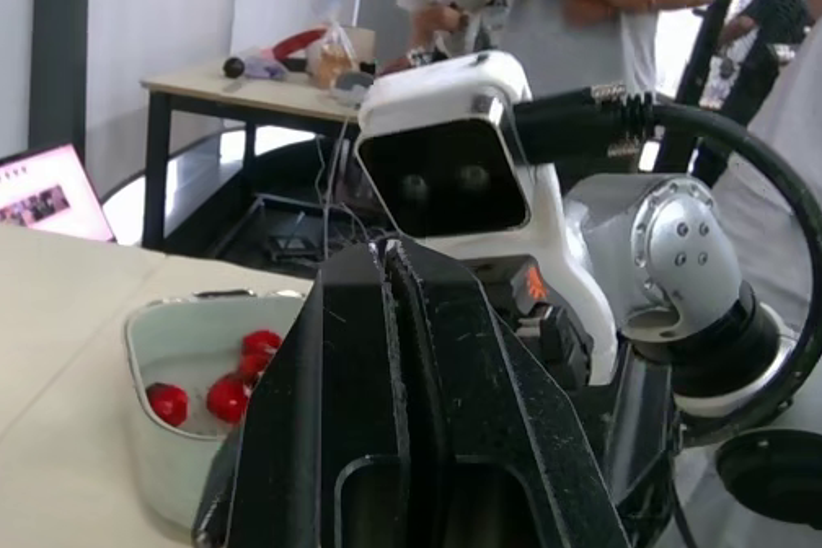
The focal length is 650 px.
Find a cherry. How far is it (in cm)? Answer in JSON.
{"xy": [229, 395], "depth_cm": 38.8}
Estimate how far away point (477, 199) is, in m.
0.176
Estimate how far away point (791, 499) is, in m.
0.291
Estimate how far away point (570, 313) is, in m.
0.186
